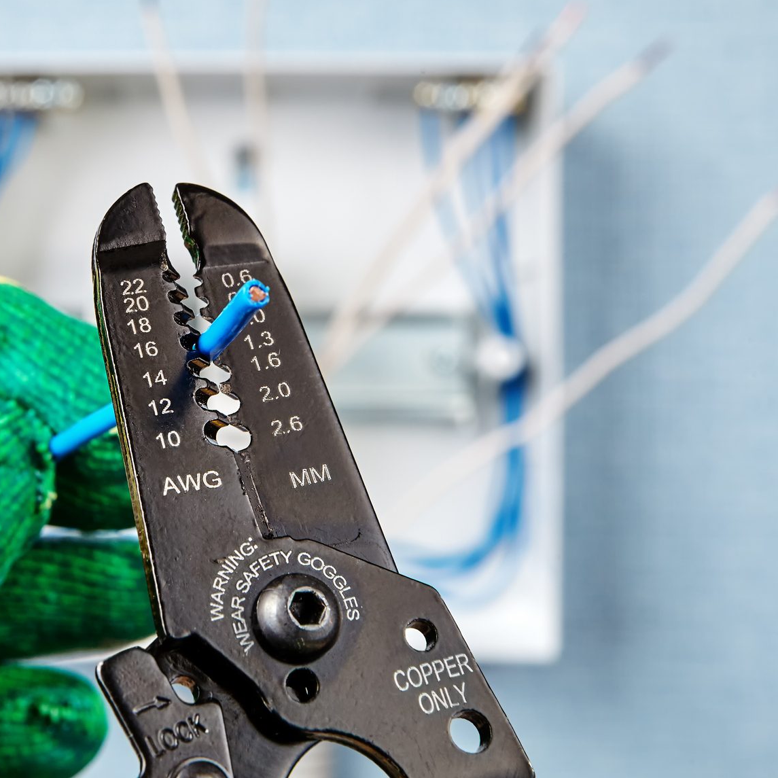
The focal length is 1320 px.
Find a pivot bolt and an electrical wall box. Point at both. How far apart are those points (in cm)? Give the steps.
Pivot bolt: at (297, 618), depth ≈ 16.7 cm
Electrical wall box: at (317, 257), depth ≈ 42.9 cm
Difference in the image plane ≈ 6.5 cm
Depth difference = 42.9 − 16.7 = 26.2 cm
Straight-line distance = √(difference in the image plane² + depth difference²) = √(6.5² + 26.2²) = 27.0 cm
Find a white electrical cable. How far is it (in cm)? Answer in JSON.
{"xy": [598, 362], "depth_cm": 42.3}
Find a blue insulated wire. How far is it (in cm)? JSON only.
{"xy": [203, 344], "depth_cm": 17.5}
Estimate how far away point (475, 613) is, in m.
0.420
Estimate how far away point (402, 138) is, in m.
0.432
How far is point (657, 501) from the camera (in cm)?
43.5
